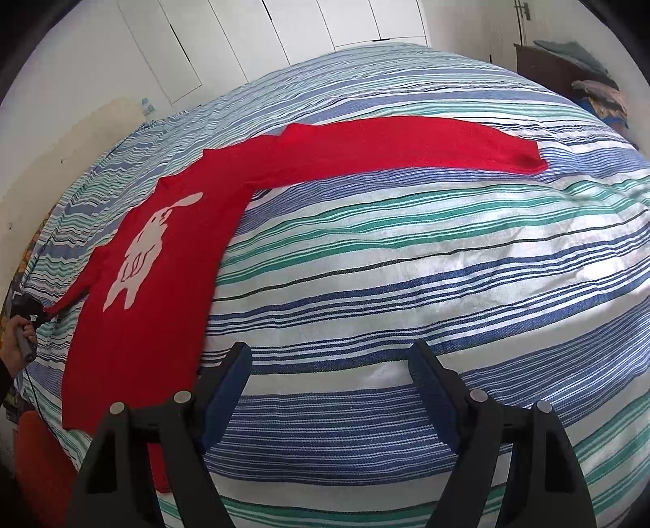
Input: Camera-to-striped bedspread at x=406, y=275 range? Measure in metres. Tell me briefly.
Output: Close to 0.142 m.
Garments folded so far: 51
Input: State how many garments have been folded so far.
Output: So far, 51 garments have been folded.
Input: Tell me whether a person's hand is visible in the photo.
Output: Yes, a hand is visible at the left edge.
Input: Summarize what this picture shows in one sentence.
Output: A red long-sleeved top with a white animal print lies on a bed with a striped cover, with black gripper jaws in the foreground.
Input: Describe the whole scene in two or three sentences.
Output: A bed covered in a blue, green and white striped spread fills most of the view, with a red long-sleeved top laid out on it. White cabinet doors line the far side of the room, and some folded cloth sits on a dark piece of furniture at the upper right. Two black gripper jaws reach in from the bottom, and a hand holding a dark device is visible at the left edge.
